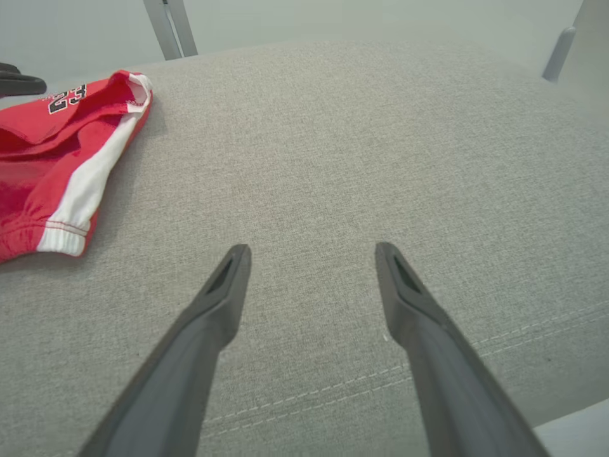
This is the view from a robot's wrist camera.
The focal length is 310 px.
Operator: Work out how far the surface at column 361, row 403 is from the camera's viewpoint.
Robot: That's 16.4 centimeters.
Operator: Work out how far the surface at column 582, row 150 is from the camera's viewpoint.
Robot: That's 25.0 centimeters.
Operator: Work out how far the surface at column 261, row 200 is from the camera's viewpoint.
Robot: That's 22.2 centimeters.
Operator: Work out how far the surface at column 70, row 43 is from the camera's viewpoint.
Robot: That's 63.0 centimeters.
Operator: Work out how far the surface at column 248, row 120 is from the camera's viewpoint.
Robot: That's 28.4 centimeters.
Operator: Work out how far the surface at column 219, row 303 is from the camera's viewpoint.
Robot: That's 8.0 centimeters.
